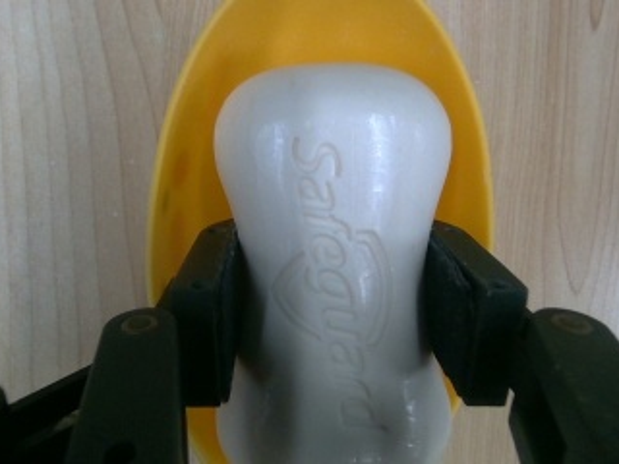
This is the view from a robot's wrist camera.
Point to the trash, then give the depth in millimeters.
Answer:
This photo doesn't show any trash.
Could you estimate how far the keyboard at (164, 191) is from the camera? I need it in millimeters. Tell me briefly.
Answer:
There isn't a keyboard in this view.
